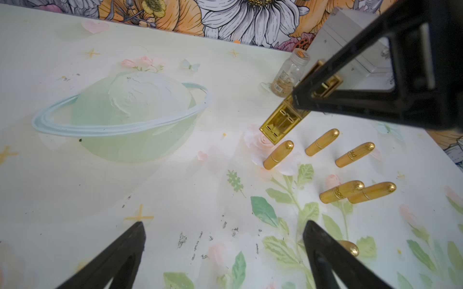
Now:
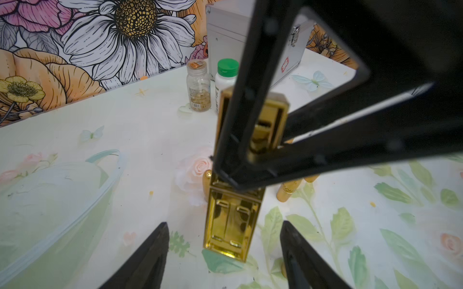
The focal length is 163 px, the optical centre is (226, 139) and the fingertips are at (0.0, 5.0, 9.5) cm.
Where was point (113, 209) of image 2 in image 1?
[194, 130]
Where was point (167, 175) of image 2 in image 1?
[239, 129]
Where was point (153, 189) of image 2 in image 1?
[226, 133]
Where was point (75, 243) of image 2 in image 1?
[165, 136]
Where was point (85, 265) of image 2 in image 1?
[170, 155]
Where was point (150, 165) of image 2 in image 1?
[228, 114]
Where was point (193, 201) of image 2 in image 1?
[253, 159]
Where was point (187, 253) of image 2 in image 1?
[239, 191]
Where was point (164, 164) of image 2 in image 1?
[238, 119]
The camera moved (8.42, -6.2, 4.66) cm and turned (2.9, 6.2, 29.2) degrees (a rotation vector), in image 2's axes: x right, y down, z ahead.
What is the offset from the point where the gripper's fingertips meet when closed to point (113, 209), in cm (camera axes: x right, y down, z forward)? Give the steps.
Match in image 1: (194, 130)
Lens distortion: small
With the camera's turn undone = (194, 130) rotated by (-2.9, -6.2, -29.2) degrees = (178, 159)
Parallax in x = 178 - 113 = 65 px
Pixels from centre = 178 - 226 = -48 px
Depth = (focal length · move right - pixels from centre · move ahead) / parallax = (163 · 8.42 - (-48) · 4.66) / 65 = (1372.46 - (-223.68)) / 65 = 1596.14 / 65 = 24.6 cm
Right of the camera ≈ -17.1 cm
Down from the camera ≈ 9.9 cm
Offset = (right, down, depth) - fingertips = (-17.1, 9.9, 24.6) - (0.0, 5.0, 9.5) = (-17.1, 4.9, 15.1) cm
Would the fingertips close on that exact spot? no
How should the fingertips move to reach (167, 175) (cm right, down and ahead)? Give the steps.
Match in image 1: (239, 129)
Lens distortion: small
With the camera's turn undone = (239, 129) rotated by (-2.9, -6.2, -29.2) degrees = (218, 136)
Parallax in x = 218 - 167 = 51 px
Pixels from centre = 218 - 226 = -8 px
Depth = (focal length · move right - pixels from centre · move ahead) / parallax = (163 · 8.42 - (-8) · 4.66) / 51 = (1372.46 - (-37.28)) / 51 = 1409.74 / 51 = 27.6 cm
Right of the camera ≈ -10.0 cm
Down from the camera ≈ 5.7 cm
Offset = (right, down, depth) - fingertips = (-10.0, 5.7, 27.6) - (0.0, 5.0, 9.5) = (-10.0, 0.7, 18.1) cm
Would the fingertips close on that exact spot? no
